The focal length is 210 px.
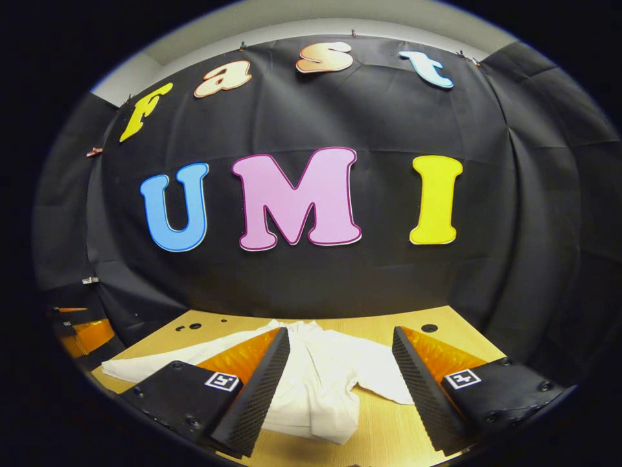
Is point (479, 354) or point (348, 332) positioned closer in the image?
point (479, 354)

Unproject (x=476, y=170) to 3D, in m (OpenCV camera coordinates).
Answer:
(0.560, -0.254, 0.518)

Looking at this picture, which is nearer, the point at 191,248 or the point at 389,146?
the point at 389,146

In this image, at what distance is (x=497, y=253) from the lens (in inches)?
20.56

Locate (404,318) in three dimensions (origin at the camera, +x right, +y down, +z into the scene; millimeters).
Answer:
(317, 332, 611)

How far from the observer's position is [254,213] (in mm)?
590

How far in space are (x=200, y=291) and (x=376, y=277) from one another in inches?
26.03

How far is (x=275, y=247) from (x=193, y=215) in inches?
11.81

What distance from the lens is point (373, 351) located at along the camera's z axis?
1.532 feet

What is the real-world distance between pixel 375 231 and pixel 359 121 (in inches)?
15.19

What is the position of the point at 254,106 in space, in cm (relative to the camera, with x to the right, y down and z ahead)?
(-19.5, -46.1, 53.7)

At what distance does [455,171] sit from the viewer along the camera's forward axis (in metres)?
0.53

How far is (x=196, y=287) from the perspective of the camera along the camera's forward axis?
2.305 feet

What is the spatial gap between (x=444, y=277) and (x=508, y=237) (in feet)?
1.03

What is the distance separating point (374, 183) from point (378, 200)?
5.7cm

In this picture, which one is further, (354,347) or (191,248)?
(191,248)

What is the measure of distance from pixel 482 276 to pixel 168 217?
1.13m

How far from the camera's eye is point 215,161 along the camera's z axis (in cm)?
56.8

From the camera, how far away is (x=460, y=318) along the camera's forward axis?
502 millimetres

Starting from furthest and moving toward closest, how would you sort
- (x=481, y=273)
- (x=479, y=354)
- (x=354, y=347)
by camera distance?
1. (x=481, y=273)
2. (x=354, y=347)
3. (x=479, y=354)

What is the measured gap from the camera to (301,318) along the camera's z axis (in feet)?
2.33

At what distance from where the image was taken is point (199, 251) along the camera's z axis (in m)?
0.65

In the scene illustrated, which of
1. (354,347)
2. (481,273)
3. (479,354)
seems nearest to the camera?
(479,354)
